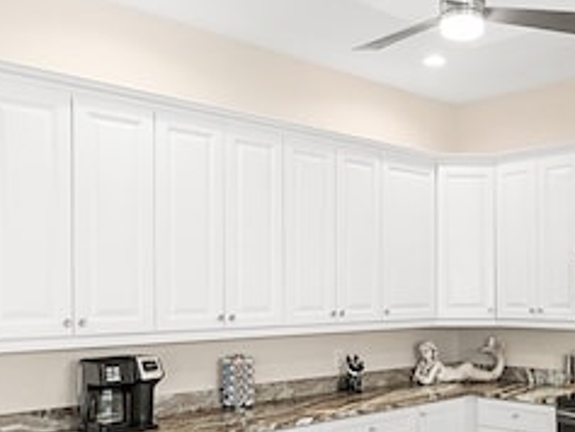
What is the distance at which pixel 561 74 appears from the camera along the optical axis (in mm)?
4766

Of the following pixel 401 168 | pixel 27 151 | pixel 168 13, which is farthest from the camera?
pixel 401 168

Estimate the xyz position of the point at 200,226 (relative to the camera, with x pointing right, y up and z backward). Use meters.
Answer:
(-0.43, -0.07, -3.83)

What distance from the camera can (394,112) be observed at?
17.3ft

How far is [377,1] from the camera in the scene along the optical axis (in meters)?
3.78

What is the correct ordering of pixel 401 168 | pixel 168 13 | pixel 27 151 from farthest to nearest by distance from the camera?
pixel 401 168
pixel 168 13
pixel 27 151

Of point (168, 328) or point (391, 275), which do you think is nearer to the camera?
point (168, 328)

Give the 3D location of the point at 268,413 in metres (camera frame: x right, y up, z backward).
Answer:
(-0.09, -1.11, -3.92)

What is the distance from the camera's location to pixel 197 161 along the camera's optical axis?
3867mm

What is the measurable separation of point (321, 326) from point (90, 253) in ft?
4.63

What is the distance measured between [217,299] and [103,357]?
2.05 ft

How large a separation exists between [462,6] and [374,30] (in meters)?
1.61

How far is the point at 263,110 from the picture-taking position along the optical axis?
178 inches

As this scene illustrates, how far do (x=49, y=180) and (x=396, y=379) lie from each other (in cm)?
276

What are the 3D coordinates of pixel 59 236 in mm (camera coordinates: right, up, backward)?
(-986, -112, -3393)

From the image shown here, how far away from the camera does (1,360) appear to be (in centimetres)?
344

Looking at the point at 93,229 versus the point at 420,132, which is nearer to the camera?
the point at 93,229

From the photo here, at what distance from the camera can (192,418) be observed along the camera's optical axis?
3819 millimetres

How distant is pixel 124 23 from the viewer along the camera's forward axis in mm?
4027

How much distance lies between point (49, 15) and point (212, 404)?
2.16m

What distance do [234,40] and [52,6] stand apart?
1027 millimetres

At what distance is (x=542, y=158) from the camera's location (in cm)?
463
